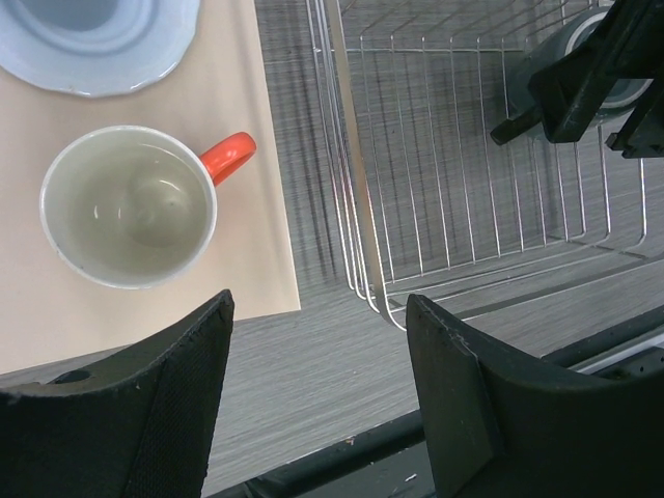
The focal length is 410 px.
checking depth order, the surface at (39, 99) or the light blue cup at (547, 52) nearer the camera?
surface at (39, 99)
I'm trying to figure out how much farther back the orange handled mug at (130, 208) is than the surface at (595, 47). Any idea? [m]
0.042
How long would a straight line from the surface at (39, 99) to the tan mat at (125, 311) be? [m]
0.154
